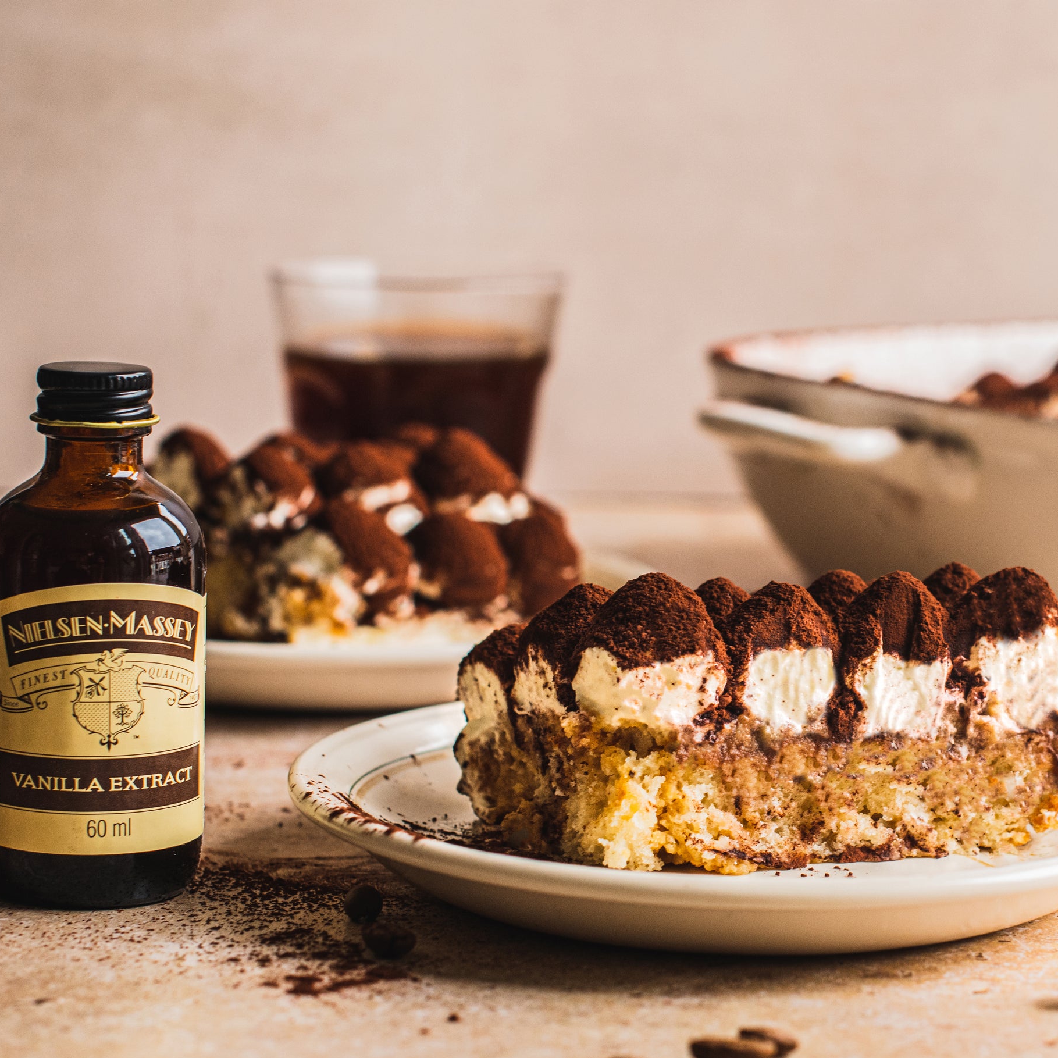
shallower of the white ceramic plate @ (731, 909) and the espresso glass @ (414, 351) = white ceramic plate
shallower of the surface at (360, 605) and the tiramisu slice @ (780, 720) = tiramisu slice @ (780, 720)
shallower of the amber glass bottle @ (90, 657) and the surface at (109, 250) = amber glass bottle @ (90, 657)
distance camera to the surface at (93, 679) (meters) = 0.470
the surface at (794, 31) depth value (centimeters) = 101.6
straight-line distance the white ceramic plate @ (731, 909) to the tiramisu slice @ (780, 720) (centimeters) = 5.4
